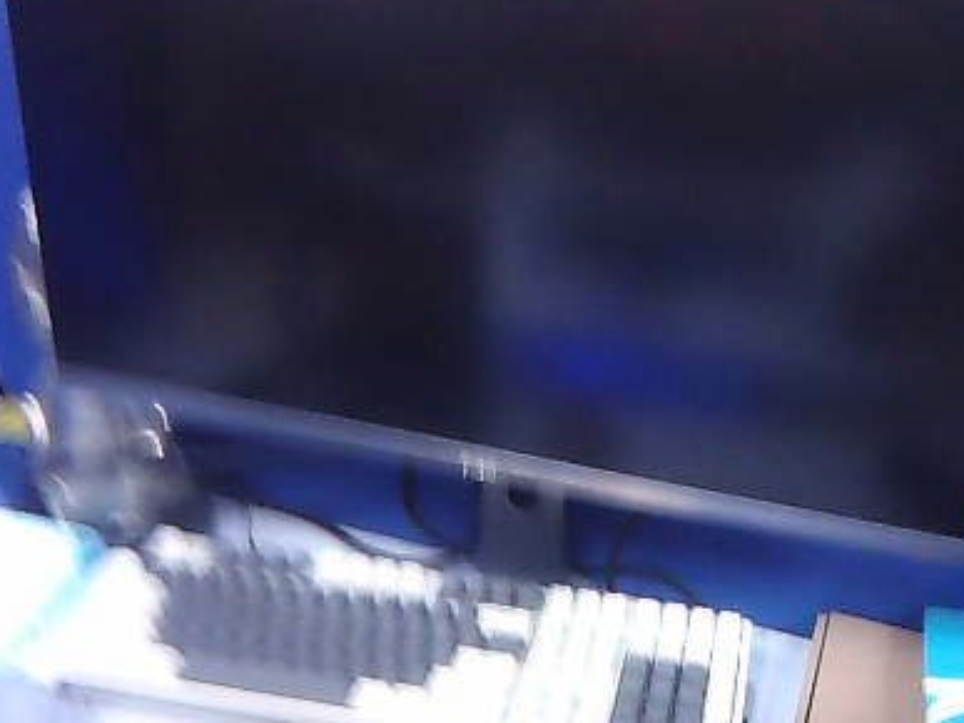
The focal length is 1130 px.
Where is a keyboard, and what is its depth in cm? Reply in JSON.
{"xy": [349, 644], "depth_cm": 77.2}
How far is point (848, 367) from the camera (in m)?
0.653
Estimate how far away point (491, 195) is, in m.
0.661
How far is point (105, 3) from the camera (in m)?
0.670
